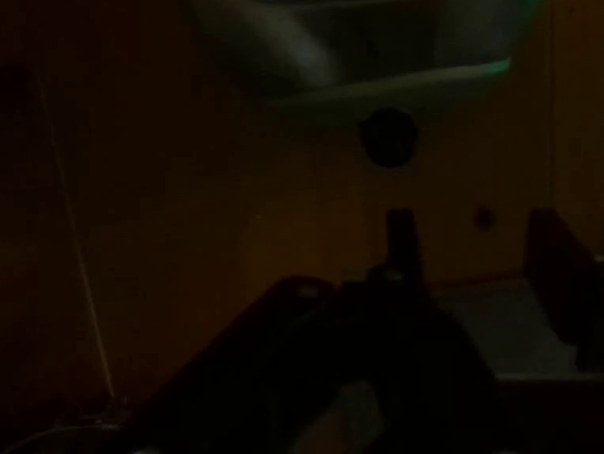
Q1. From this photo, how wide is the lever? Report lengths in meters.
A1. Width-wise, the lever comes in at 0.021 m.

Q2. depth from camera for the lever
Report lengths in meters.
A2. From the lens, the lever is about 0.208 m away.

